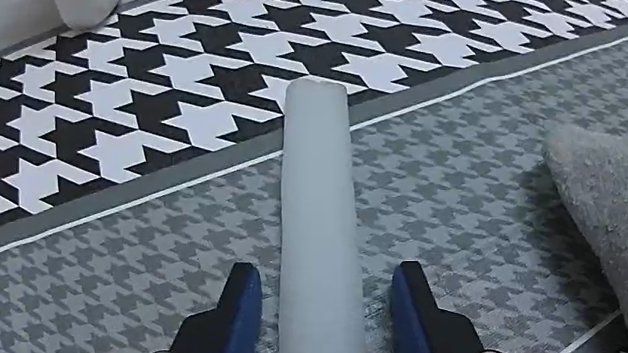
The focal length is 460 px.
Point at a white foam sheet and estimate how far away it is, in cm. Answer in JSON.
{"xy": [323, 346], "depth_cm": 10.8}
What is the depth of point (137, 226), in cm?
14.2
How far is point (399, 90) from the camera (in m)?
0.181
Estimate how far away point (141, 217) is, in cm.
14.4
